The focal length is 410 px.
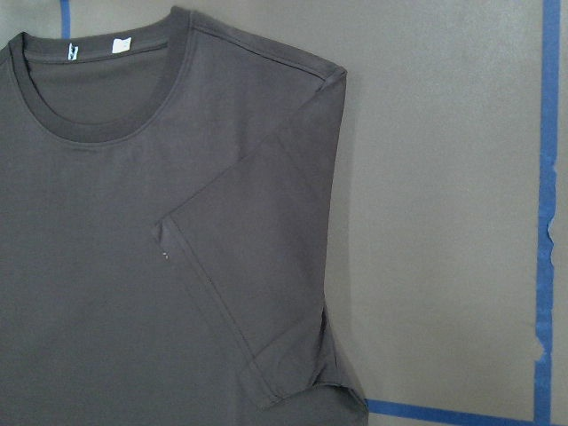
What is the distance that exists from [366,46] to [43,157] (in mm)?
314

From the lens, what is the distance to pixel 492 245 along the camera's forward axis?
28.1cm

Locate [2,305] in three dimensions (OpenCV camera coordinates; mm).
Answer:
(-281, 94, 406)

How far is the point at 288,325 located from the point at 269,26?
239 millimetres

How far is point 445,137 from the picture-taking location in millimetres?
291

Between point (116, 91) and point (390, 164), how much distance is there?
0.824 ft

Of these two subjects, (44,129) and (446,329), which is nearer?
(446,329)

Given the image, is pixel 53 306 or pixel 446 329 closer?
pixel 446 329

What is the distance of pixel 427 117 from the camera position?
29.5 centimetres

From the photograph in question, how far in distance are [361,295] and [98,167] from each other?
0.850ft

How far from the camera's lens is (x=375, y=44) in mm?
306

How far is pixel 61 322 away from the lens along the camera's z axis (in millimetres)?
385

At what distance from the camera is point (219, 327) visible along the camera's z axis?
338 mm

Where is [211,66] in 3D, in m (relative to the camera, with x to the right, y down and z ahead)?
(-0.061, -0.122, 0.344)

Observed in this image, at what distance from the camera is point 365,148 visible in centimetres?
30.8

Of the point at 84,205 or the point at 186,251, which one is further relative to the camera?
the point at 84,205

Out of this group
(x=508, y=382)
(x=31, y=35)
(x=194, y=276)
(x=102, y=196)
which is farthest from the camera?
(x=31, y=35)

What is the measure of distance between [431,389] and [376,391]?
0.039m

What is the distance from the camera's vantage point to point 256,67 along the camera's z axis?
33.1cm

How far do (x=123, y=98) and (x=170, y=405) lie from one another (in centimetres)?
27.3

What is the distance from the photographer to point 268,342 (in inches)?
12.75

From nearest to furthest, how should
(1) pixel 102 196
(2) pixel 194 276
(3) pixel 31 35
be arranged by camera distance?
1. (2) pixel 194 276
2. (1) pixel 102 196
3. (3) pixel 31 35

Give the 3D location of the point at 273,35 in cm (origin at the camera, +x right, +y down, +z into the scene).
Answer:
(-0.9, -14.2, 33.0)
